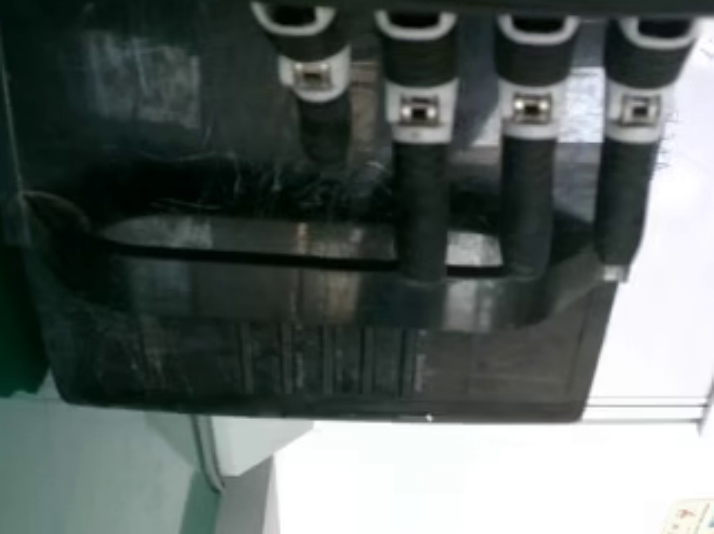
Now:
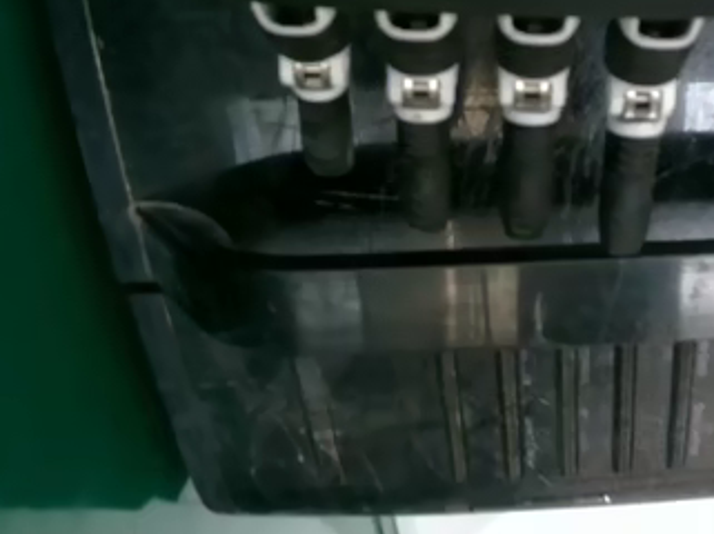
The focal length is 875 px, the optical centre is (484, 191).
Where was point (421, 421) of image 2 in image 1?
[222, 348]
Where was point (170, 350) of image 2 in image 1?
[46, 283]
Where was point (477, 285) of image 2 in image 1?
[255, 268]
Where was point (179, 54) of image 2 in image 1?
[70, 85]
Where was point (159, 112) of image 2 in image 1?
[53, 122]
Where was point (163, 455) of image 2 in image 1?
[32, 357]
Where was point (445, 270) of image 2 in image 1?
[235, 256]
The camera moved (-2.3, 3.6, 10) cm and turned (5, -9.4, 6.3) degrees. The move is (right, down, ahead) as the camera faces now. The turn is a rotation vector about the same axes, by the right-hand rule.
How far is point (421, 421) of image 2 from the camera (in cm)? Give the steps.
In image 1: (222, 348)
Lens distortion: too large to triangulate
Estimated depth ≈ 25.8 cm
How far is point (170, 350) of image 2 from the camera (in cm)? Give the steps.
In image 1: (46, 283)
Lens distortion: too large to triangulate
Estimated depth ≈ 24.1 cm
